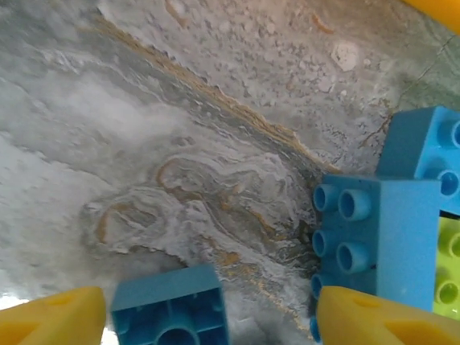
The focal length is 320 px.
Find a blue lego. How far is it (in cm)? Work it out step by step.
Location: (167, 315)
Endpoints: (118, 339), (226, 320)
Span in pixels = √((226 − 118)² + (339 − 320)²) = 110 px
Actual span ≈ 3.1 cm
Depth = focal length × actual span / span in pixels = 320 × 3.1 / 110 = 9.0 cm
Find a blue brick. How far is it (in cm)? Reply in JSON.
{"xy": [375, 241], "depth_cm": 8.8}
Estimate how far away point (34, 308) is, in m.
0.075
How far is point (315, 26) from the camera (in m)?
0.110
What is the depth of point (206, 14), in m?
0.104
